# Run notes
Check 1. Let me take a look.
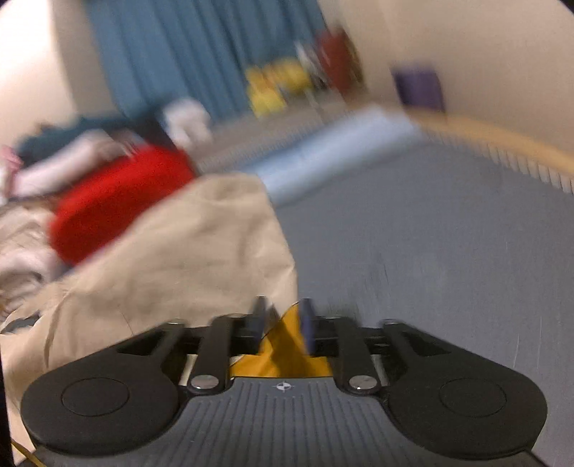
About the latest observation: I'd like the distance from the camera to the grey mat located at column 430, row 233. Approx. 15.4 inches
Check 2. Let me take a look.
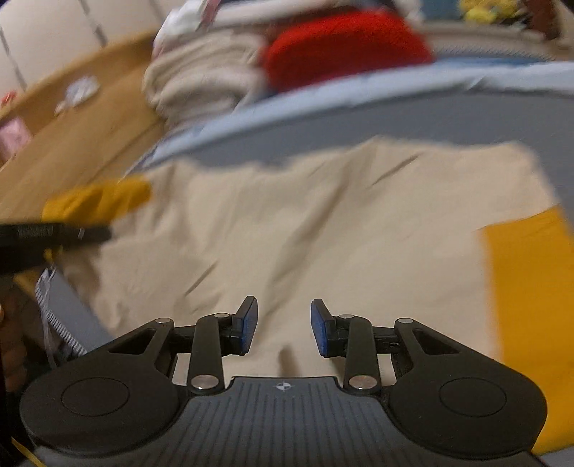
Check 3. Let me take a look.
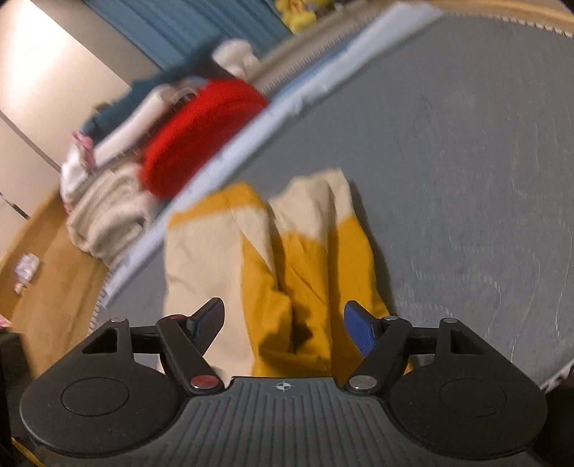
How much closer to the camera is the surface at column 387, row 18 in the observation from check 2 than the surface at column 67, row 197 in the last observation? 13.8 inches
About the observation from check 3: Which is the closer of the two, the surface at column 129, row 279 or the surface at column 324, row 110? The surface at column 324, row 110
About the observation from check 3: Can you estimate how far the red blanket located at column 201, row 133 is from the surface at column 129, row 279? Approx. 26.3 inches
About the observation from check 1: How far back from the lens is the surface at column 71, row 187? Approx. 29.8 inches
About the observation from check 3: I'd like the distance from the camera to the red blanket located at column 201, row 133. Approx. 35.8 inches
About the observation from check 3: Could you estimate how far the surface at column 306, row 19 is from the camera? Approx. 42.2 inches
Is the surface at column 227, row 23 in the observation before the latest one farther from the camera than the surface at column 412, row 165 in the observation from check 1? Yes
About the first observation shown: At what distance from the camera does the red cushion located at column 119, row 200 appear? Approx. 28.8 inches
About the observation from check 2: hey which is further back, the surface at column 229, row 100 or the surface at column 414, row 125 The surface at column 229, row 100
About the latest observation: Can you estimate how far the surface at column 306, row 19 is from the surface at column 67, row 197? Approx. 61.4 inches
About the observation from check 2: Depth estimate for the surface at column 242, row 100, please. Approx. 36.4 inches
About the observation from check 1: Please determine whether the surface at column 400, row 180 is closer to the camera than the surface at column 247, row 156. Yes
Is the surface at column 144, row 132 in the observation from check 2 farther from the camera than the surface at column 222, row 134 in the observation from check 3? Yes
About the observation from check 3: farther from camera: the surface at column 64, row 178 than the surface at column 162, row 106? Yes
